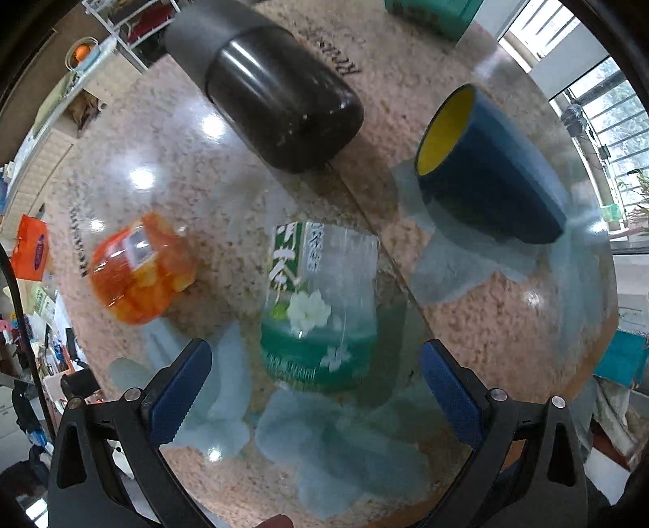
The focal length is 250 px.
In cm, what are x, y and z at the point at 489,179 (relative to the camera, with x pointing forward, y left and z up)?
(10.8, -9.5, 5.1)

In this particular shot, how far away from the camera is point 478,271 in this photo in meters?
0.165

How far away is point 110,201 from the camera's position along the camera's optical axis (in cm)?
16.9

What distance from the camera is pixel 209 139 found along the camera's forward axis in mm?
166

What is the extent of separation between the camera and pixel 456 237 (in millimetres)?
164

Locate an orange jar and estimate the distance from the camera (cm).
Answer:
[141, 267], 11.3 cm

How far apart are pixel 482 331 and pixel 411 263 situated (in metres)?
0.086

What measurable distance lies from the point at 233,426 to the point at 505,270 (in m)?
0.263

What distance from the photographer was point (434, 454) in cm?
17.0

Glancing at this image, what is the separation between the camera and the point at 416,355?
0.167 metres

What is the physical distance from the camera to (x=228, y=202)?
16.7 cm

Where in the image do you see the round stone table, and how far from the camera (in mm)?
[507, 325], 165 mm

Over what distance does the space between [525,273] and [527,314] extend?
3.8 cm

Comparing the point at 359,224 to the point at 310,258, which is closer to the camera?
the point at 310,258

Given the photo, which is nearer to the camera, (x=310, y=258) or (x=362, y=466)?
(x=310, y=258)

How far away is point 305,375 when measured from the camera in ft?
0.344

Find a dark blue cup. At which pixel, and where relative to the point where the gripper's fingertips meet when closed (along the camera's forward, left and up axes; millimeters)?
(492,173), offset (-26, -95, 88)

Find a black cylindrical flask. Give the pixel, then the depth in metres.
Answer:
(267,76), 0.099 metres

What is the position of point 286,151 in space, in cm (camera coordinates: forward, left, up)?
(11.8, 1.7, 6.1)

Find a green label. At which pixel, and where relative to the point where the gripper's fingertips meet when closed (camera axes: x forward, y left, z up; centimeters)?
(320, 304), offset (-2.5, -0.1, 2.0)
